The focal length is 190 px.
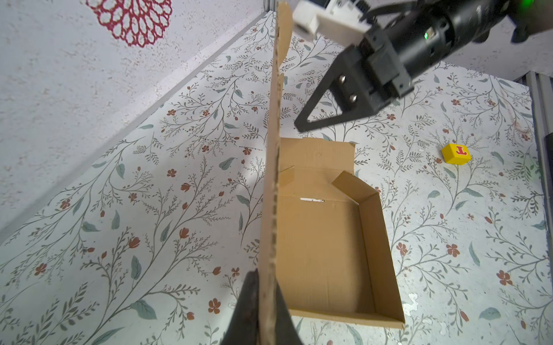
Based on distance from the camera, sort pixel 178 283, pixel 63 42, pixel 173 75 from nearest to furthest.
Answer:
pixel 178 283, pixel 63 42, pixel 173 75

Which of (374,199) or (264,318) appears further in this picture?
(374,199)

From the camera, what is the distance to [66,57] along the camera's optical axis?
11.76 inches

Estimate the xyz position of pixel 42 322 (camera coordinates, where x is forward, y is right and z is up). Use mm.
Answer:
(245, -280, -182)

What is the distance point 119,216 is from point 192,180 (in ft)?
0.396

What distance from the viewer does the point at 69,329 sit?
0.791 ft

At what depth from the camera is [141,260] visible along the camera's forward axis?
0.913ft

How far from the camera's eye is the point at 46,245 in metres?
0.288

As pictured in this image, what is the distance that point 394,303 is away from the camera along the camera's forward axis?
0.715 feet

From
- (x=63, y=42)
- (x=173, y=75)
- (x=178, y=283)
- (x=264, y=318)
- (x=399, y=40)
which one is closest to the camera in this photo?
(x=264, y=318)

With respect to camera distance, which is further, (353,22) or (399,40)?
(353,22)

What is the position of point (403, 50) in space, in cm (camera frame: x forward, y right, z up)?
(17.3, 12.6, 10.2)

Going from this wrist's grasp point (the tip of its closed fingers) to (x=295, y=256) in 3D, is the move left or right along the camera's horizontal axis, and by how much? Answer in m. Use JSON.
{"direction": "right", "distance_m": 0.046}

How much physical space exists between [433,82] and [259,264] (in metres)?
0.602

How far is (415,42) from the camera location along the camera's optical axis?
0.172 metres

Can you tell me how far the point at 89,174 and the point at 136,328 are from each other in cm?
25.8

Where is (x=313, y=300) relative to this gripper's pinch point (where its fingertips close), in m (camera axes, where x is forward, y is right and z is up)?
(0.153, 0.065, -0.106)

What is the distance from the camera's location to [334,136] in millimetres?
383

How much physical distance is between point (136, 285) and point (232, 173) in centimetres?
20.1

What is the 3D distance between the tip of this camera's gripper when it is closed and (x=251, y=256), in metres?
0.194

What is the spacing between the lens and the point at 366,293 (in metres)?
0.255

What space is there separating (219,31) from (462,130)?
0.621 metres

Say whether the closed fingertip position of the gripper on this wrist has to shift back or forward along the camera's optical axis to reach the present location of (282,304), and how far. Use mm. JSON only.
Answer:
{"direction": "back", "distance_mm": 25}

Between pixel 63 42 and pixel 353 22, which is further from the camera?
pixel 63 42

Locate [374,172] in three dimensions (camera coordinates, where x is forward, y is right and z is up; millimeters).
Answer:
(342, 197, -3)

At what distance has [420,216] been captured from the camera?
0.306m

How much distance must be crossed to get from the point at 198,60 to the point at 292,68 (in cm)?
24.7
